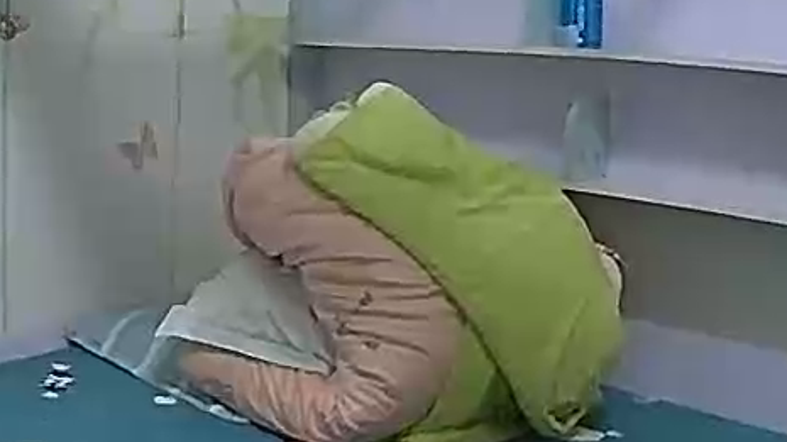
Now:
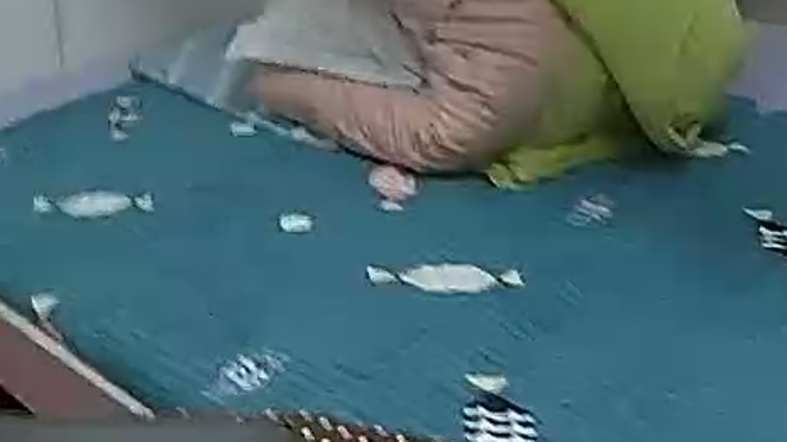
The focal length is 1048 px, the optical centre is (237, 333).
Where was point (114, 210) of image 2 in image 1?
out of view
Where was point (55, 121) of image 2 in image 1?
out of view
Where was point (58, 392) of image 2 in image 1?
out of view
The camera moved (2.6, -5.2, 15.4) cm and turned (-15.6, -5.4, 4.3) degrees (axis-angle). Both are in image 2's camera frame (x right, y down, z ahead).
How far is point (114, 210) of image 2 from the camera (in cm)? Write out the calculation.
Same point in image 1: out of view, so can't triangulate
Depth by eye ≈ 138.9 cm
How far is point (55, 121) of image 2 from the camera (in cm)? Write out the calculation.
Same point in image 1: out of view, so can't triangulate
Depth by eye ≈ 168.5 cm
